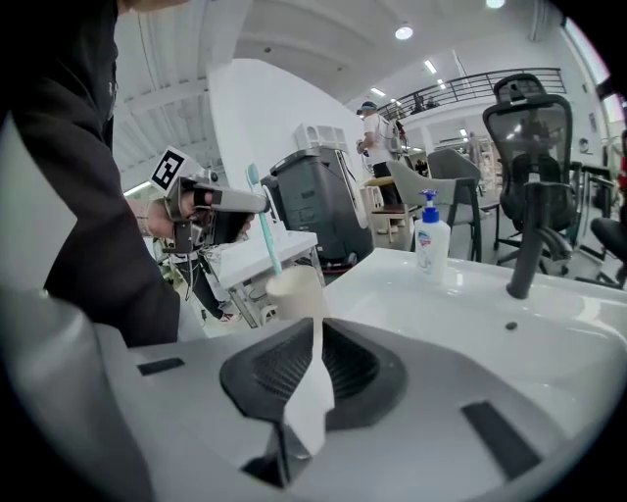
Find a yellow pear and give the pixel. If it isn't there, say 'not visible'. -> not visible
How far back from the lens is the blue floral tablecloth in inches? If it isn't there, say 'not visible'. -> not visible
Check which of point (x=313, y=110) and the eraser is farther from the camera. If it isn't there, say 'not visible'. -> not visible
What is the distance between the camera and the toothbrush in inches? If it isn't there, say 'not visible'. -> 8.5
